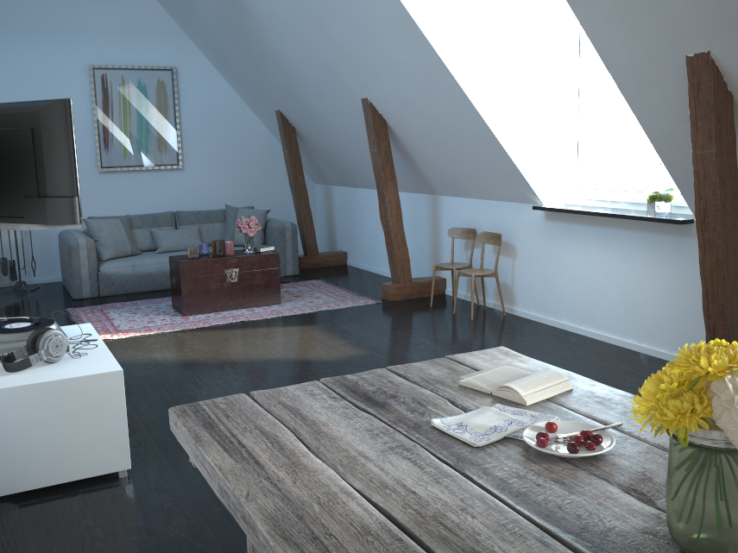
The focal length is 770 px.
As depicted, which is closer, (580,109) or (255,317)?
(255,317)

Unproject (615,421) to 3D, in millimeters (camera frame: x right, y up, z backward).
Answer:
(611, -359, -1895)

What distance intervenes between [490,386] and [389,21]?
3990mm

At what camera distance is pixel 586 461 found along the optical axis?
167 centimetres

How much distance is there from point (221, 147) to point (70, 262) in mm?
2570

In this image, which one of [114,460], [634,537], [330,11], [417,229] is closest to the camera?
[634,537]

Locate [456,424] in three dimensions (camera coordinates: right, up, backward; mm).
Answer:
(214, -363, -1877)

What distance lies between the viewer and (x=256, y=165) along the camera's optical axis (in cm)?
962

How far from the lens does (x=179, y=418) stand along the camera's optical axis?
2009 mm

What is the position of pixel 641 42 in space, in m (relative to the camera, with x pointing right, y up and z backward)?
(1.40, 1.20, -3.90)

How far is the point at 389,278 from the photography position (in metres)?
8.37

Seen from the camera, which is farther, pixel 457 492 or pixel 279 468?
pixel 279 468

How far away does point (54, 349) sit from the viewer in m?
3.53

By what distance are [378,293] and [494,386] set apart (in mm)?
5399

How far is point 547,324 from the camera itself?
6.10 meters

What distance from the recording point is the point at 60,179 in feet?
12.2

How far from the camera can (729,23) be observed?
135 inches

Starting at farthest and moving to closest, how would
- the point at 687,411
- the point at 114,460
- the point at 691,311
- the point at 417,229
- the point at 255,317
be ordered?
the point at 417,229 > the point at 255,317 > the point at 691,311 > the point at 114,460 > the point at 687,411

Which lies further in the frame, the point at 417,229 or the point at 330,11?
the point at 417,229

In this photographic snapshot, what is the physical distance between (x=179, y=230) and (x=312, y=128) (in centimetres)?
185

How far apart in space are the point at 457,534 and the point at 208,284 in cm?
569

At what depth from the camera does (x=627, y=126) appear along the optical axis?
19.0 meters

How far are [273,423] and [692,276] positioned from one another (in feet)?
12.1
